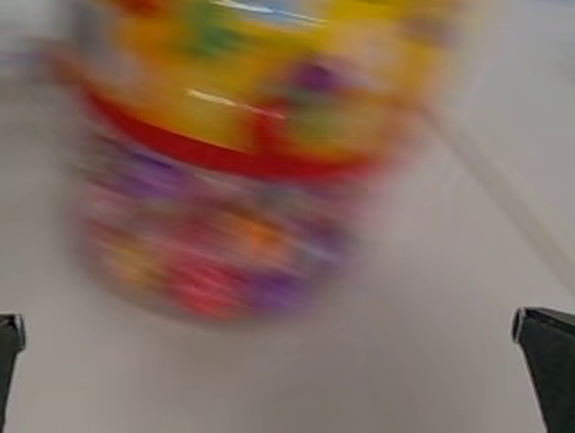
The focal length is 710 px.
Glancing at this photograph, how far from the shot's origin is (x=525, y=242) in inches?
14.14

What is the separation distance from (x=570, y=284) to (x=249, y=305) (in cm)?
16.1

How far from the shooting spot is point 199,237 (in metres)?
0.25

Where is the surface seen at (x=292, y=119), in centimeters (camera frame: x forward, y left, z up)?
(22.8, -0.1, 3.0)

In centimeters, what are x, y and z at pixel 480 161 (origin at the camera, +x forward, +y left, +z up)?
(41.6, -10.9, 3.1)

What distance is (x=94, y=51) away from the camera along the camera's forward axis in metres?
0.23

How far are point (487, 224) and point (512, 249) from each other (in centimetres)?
2.0

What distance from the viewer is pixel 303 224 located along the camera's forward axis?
0.852 feet

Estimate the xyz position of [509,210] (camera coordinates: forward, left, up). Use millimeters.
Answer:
(379, -115, 3)

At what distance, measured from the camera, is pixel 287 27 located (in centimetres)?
20.8

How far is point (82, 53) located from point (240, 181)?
0.216 ft

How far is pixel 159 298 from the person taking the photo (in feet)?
0.89

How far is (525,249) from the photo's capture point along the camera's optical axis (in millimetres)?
353

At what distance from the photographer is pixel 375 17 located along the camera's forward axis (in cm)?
21.5

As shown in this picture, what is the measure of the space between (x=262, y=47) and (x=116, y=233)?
92 mm

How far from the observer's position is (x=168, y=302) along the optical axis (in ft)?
0.89
